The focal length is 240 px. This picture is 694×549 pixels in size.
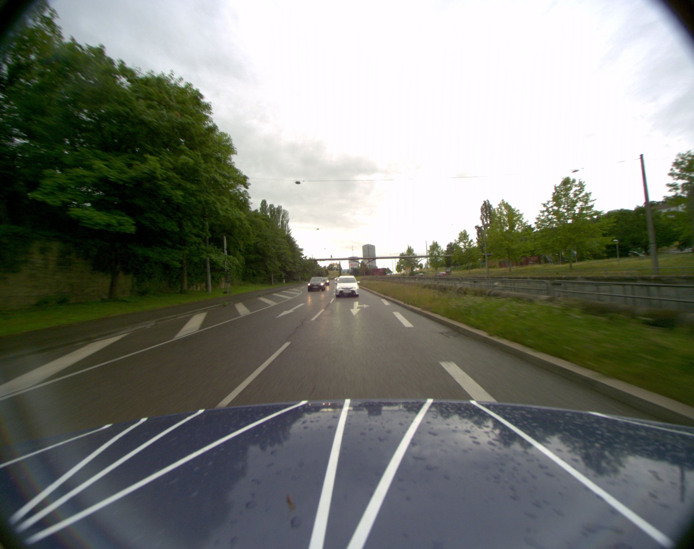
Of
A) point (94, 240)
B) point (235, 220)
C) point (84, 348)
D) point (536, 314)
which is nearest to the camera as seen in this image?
point (536, 314)

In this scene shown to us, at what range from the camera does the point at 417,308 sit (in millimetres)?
10481

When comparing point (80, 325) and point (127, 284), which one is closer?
point (80, 325)

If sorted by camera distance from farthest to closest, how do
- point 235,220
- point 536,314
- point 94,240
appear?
1. point 235,220
2. point 94,240
3. point 536,314

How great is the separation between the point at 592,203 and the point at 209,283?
47.5 meters

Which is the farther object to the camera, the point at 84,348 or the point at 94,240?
the point at 94,240

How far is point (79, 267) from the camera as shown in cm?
1334

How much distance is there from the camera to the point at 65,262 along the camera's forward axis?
1263 cm

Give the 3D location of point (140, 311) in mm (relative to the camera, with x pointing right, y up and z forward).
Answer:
(-9950, -1652, 11659)

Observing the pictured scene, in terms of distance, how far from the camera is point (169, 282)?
20513 millimetres

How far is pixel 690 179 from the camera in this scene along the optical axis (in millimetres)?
21693

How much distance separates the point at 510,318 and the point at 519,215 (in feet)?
161

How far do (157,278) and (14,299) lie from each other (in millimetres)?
8610

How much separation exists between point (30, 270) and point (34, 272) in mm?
230

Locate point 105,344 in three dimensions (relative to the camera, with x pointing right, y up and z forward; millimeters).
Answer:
(-6875, -1892, 6883)

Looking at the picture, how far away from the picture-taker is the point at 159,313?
11.8 meters

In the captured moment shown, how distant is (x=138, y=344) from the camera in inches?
267

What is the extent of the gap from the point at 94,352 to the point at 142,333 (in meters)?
2.16

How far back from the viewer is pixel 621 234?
179ft

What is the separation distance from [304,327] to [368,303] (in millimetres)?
7148

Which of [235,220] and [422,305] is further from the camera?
[235,220]

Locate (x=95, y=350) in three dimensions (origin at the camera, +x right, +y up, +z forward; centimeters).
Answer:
(-655, -189, 632)

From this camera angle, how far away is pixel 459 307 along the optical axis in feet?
25.5
